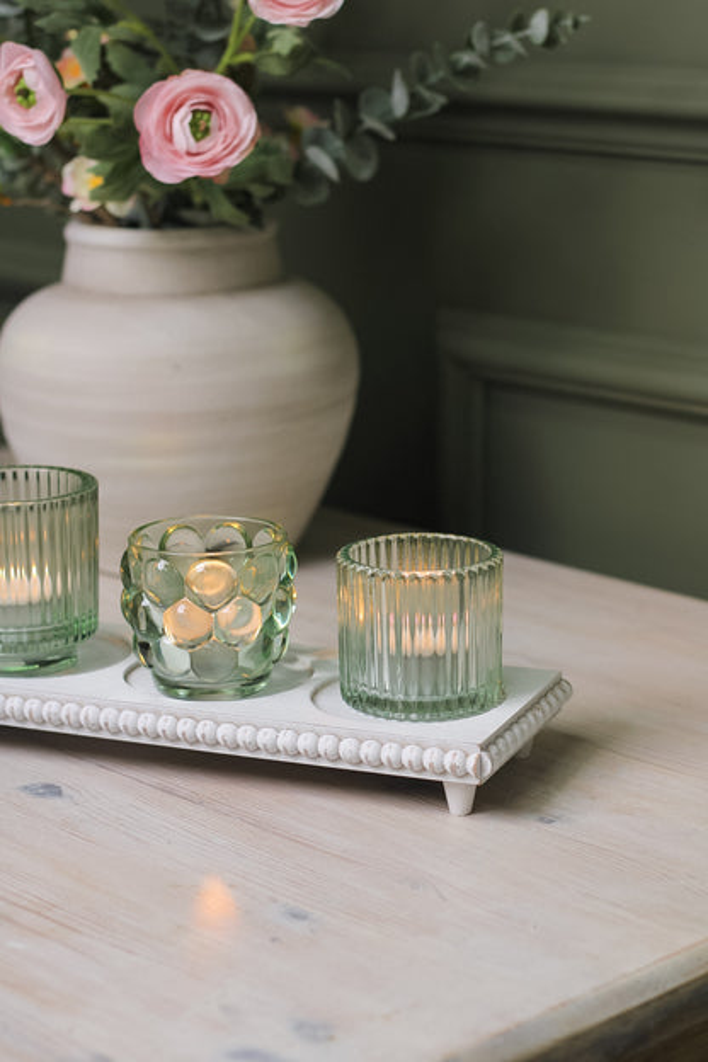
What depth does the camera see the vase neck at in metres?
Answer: Approximately 1.31 m.
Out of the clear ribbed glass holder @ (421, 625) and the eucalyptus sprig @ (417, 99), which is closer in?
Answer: The clear ribbed glass holder.
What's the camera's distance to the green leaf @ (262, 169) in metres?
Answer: Approximately 1.29 m.
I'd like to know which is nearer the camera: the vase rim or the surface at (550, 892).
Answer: The surface at (550, 892).
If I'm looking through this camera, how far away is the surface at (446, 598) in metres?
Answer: Approximately 1.07 m.
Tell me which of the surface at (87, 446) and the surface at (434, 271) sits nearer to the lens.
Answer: The surface at (87, 446).
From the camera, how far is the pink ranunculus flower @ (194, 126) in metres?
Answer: Approximately 1.23 m.
